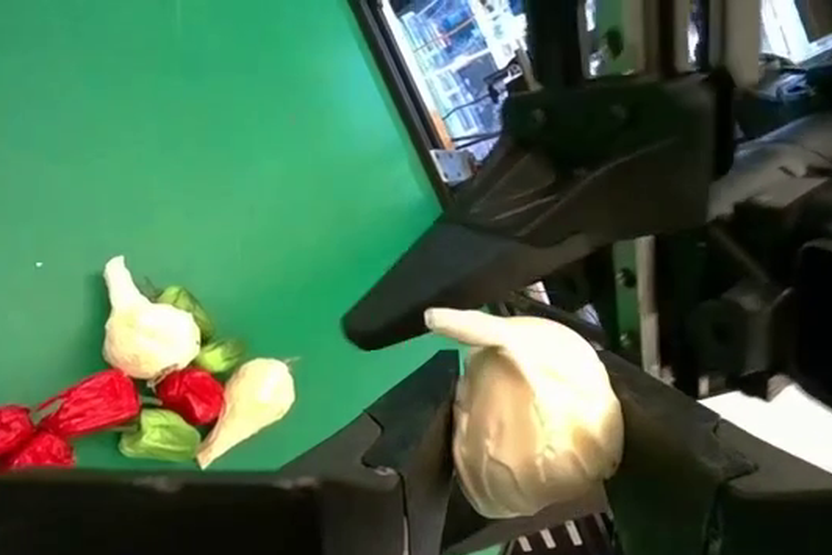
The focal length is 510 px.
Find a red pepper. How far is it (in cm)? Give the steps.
Location: (188, 390)
Edge pixels: (168, 377), (220, 411)
Size in the image = √((220 − 168)² + (411 − 377)²) = 62 px
True size ≈ 3.5 cm
Distance = focal length × true size / size in the image = 510 × 3.5 / 62 = 28.8 cm
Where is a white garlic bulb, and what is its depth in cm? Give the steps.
Location: (150, 330)
Edge pixels: (107, 361), (156, 304)
Size in the image = √((156 − 107)² + (361 − 304)²) = 75 px
True size ≈ 3.5 cm
Distance = focal length × true size / size in the image = 510 × 3.5 / 75 = 23.8 cm
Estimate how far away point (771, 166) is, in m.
0.128
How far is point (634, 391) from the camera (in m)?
0.083
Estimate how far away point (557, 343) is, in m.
0.096
